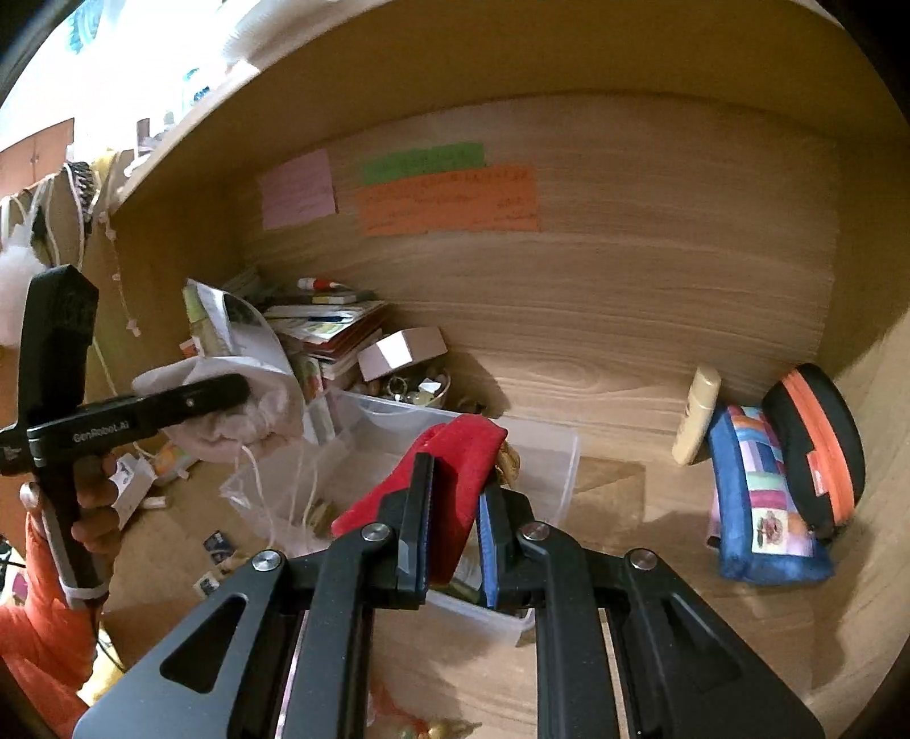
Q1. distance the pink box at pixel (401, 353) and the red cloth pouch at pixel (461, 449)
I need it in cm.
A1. 24.4 centimeters

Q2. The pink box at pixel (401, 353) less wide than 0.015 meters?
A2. no

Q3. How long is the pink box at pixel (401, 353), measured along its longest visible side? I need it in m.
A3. 0.098 meters

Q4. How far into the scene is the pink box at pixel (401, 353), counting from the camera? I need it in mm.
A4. 346 millimeters

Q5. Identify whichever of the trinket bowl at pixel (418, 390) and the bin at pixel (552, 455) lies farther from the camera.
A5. the trinket bowl

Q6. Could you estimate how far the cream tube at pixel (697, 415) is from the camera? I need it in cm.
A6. 26.0 centimeters

